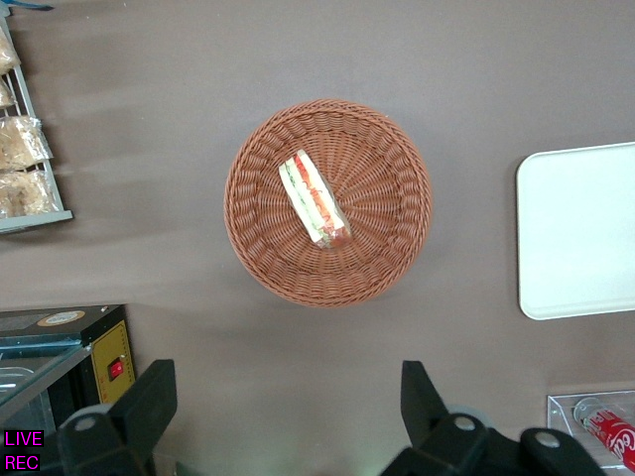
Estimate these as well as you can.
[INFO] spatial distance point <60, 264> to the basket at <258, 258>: 33.4 centimeters
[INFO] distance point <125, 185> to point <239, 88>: 23.3 centimeters
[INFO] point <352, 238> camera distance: 59.1 centimeters
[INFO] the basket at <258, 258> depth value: 57.5 centimeters
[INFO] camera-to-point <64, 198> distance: 60.2 centimeters
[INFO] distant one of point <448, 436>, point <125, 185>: point <125, 185>
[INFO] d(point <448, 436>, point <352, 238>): 49.6 centimeters
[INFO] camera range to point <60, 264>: 62.1 centimeters
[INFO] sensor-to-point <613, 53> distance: 55.3 centimeters
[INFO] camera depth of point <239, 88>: 56.9 centimeters
